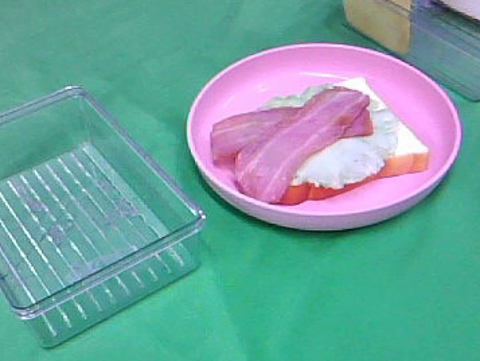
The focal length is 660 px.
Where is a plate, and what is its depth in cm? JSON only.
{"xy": [264, 76], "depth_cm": 58.0}
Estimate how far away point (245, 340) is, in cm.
42.6
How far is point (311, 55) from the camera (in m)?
0.583
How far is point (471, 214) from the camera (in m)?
0.489
